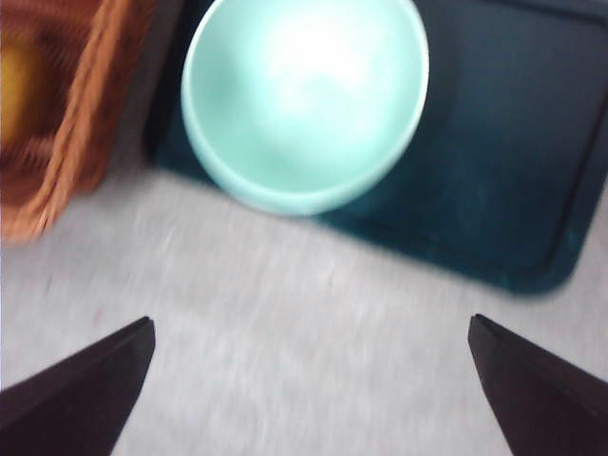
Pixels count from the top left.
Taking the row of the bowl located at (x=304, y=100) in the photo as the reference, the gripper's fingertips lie below it.
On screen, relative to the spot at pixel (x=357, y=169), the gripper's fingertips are lower.
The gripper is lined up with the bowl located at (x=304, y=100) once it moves 0.5 cm to the left and 5.0 cm up.
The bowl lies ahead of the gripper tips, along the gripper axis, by 16.0 cm.
